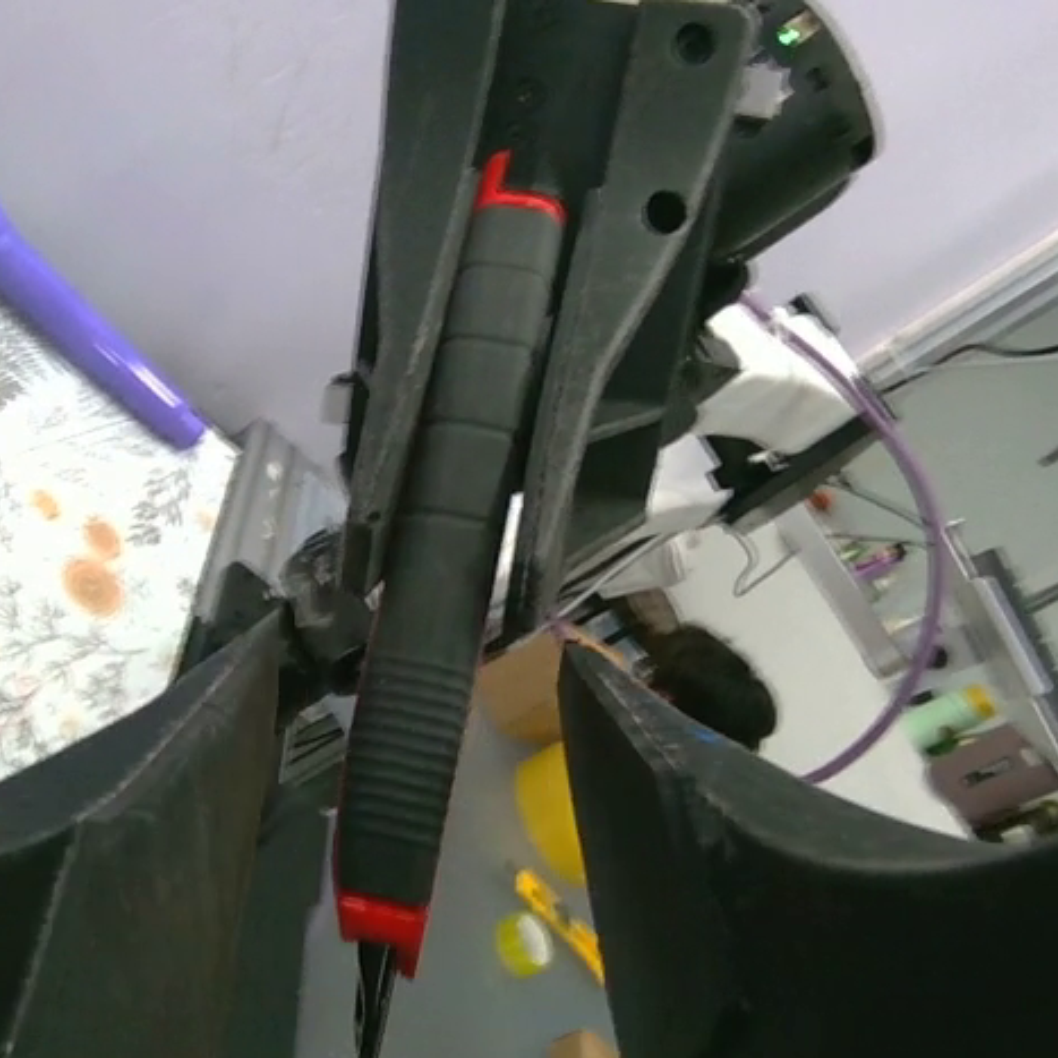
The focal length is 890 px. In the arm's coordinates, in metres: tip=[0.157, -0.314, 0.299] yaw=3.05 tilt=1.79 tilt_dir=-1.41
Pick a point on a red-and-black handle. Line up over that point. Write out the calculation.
Red-and-black handle: pixel (413, 696)
Spot straight below the gripper: left of the picture
Error right in the picture ≈ -0.008 m (measured in the arm's xy plane; from this camera angle, the point appears right of the landing spot)
Error up in the picture ≈ -0.021 m
Picture right, in the arm's axes = (cos(yaw), sin(yaw)) = (cos(3.05), sin(3.05)) = (-0.996, 0.091)
Picture up, in the arm's axes = (-sin(yaw), cos(yaw)) = (-0.091, -0.996)
Move = error right * picture right + error up * picture up = -0.008 * (-0.996, 0.091) + (-0.021) * (-0.091, -0.996) = (0.010, 0.020) m
New position = tip + move = (0.157, -0.314) + (0.010, 0.020) = (0.167, -0.294) m
Distance to move = sqrt(0.010^2 + 0.020^2) = 0.022 m
Already lined up (within 0.02 m)? 0.022 >= 0.02, so no
